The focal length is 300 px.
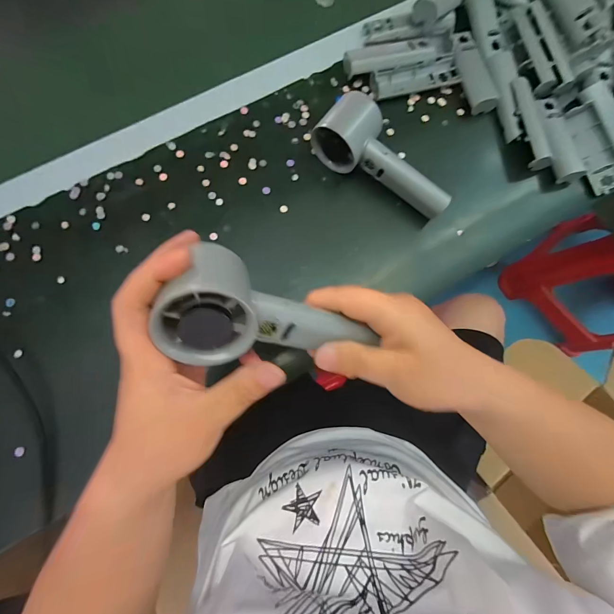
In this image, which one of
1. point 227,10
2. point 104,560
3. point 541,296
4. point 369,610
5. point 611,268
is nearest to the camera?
point 104,560

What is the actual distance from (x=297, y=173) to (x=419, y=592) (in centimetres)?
39.9

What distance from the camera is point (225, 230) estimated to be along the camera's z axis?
13.04 inches

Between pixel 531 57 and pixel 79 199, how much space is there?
1.794 ft

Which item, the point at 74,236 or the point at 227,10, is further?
the point at 227,10

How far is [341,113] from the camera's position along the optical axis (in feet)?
0.99

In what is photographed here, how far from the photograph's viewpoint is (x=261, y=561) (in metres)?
0.27

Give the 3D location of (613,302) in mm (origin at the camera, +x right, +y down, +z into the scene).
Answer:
(1204, -18, 1189)

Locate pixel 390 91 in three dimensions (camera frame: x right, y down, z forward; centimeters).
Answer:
(9.9, -25.7, 36.0)

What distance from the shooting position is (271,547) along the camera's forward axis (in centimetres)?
28.0

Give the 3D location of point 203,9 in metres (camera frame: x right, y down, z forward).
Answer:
(-0.213, -0.613, 0.624)

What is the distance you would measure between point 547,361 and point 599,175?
47.1 cm

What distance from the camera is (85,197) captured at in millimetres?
332

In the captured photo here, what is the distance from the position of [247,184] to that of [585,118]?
40.8 cm

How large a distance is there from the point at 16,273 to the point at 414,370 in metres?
0.40

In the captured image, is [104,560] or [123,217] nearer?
[104,560]

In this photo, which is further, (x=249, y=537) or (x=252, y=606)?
(x=249, y=537)

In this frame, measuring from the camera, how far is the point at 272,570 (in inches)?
10.39

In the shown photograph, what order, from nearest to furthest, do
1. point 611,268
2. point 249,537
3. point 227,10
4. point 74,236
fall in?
point 249,537 → point 74,236 → point 227,10 → point 611,268

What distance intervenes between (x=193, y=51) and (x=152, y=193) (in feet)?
1.73

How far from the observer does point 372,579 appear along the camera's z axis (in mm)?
251

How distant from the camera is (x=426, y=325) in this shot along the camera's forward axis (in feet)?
0.69

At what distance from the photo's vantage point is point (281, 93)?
363 mm
